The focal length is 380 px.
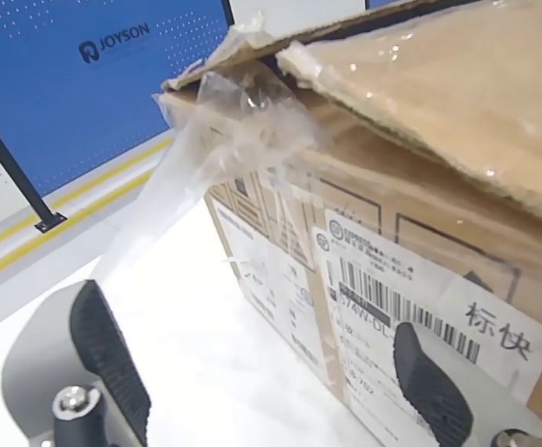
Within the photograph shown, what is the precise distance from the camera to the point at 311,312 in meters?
0.18

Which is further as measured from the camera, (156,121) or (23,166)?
(156,121)

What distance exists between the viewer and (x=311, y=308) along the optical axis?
0.18 metres

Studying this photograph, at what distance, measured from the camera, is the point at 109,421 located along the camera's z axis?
75mm

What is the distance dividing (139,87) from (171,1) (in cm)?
48.6

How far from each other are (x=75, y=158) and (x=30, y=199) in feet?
1.02

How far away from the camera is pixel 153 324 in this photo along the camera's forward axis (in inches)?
12.08

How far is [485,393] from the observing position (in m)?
0.08

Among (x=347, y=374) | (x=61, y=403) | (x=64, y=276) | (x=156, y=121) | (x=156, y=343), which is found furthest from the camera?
(x=156, y=121)

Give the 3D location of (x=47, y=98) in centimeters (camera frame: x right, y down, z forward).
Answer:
(-105.5, -58.5, 186.2)

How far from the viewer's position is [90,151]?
80.92 inches

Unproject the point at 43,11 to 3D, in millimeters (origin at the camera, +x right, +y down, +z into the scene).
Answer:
(-1004, -932, 1785)

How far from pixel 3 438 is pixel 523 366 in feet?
1.07

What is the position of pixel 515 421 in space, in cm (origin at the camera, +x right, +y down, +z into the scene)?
(5.6, 4.4, 7.5)

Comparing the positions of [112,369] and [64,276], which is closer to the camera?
[112,369]

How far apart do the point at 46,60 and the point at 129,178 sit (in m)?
0.65

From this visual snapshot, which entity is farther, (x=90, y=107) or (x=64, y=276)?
(x=90, y=107)

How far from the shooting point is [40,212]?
74.72 inches

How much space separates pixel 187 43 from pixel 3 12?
3.048ft

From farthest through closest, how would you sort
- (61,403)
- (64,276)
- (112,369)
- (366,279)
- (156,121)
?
(156,121) > (64,276) > (366,279) > (112,369) > (61,403)

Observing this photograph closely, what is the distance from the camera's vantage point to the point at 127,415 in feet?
0.29

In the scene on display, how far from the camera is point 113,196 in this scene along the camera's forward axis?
2050mm

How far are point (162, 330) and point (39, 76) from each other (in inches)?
77.11
